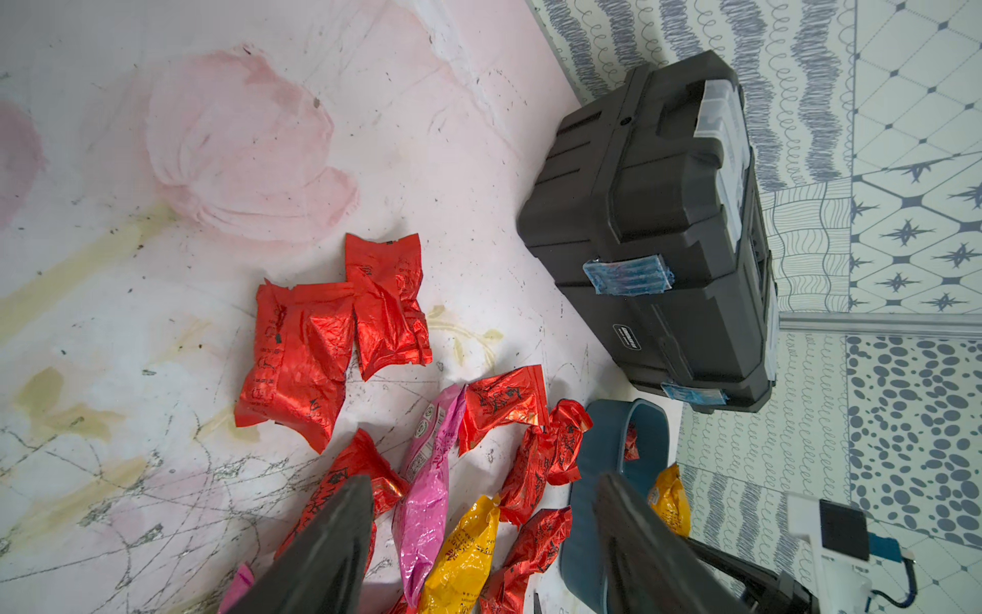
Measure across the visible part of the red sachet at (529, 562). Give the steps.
Physical size ≈ 4.1 cm
Edges: (510, 550), (544, 572)
Size in pixels = √((544 - 510)² + (572 - 550)²) = 40 px
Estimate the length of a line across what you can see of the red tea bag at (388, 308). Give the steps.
Physical size ≈ 8.5 cm
Edges: (381, 243), (394, 364)
Size in pixels = √((394 - 381)² + (364 - 243)²) = 122 px
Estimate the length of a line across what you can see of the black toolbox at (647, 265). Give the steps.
Physical size ≈ 34.9 cm
Edges: (617, 89), (667, 380)
Size in pixels = √((667 - 617)² + (380 - 89)²) = 295 px
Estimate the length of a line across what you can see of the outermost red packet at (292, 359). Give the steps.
Physical size ≈ 5.2 cm
Edges: (253, 352), (345, 370)
Size in pixels = √((345 - 253)² + (370 - 352)²) = 94 px
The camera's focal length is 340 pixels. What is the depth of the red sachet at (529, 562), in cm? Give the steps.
Distance from the camera = focal length × physical size / size in pixels = 340 × 4.1 / 40 = 34.8 cm
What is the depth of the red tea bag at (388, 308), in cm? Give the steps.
Distance from the camera = focal length × physical size / size in pixels = 340 × 8.5 / 122 = 23.7 cm
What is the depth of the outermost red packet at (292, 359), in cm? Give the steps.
Distance from the camera = focal length × physical size / size in pixels = 340 × 5.2 / 94 = 18.8 cm
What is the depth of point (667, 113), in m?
0.313
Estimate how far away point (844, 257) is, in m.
0.593
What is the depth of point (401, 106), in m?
0.280
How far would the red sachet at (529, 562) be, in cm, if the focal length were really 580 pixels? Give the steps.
Distance from the camera = focal length × physical size / size in pixels = 580 × 4.1 / 40 = 59.5 cm
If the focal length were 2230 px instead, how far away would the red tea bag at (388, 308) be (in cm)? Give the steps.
Distance from the camera = focal length × physical size / size in pixels = 2230 × 8.5 / 122 = 155.4 cm
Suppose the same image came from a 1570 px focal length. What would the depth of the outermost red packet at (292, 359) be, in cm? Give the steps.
Distance from the camera = focal length × physical size / size in pixels = 1570 × 5.2 / 94 = 86.9 cm
